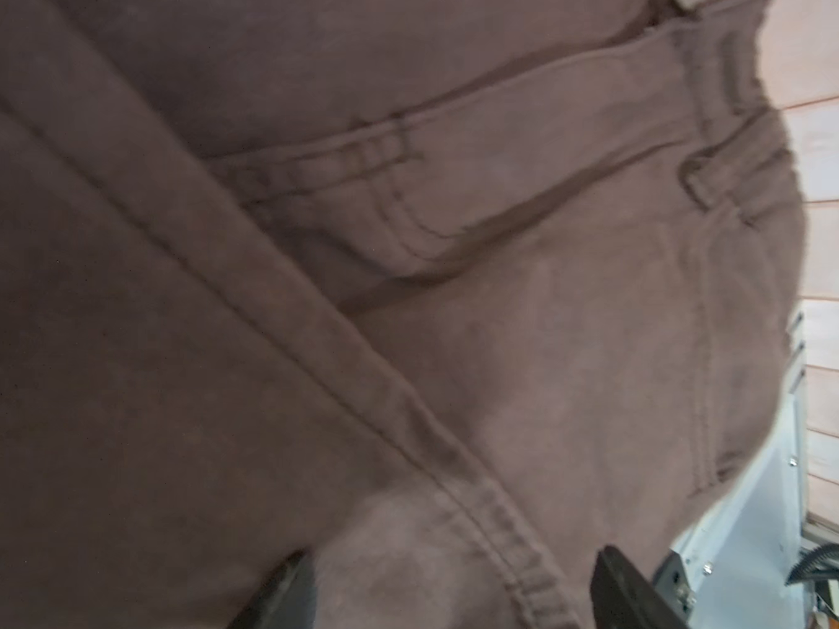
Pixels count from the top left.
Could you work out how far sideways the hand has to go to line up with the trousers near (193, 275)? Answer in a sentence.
I'd say 46 millimetres left.

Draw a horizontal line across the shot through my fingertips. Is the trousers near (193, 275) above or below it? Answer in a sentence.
In the shot, the trousers near (193, 275) is above the fingertips.

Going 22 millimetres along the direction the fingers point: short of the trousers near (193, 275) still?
no

